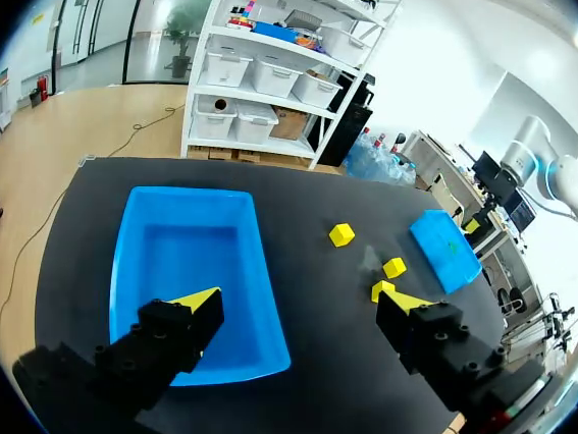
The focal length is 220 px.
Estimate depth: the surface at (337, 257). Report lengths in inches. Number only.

14.6

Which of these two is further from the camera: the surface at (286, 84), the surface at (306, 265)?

surface at (286, 84)

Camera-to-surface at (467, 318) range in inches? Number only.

14.9

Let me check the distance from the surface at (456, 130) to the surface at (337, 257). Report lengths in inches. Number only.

143.8

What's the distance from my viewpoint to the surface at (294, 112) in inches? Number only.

61.5

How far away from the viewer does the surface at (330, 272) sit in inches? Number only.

13.6

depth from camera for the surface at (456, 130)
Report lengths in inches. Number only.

97.6

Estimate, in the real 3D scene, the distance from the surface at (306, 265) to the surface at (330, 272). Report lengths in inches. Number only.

1.8

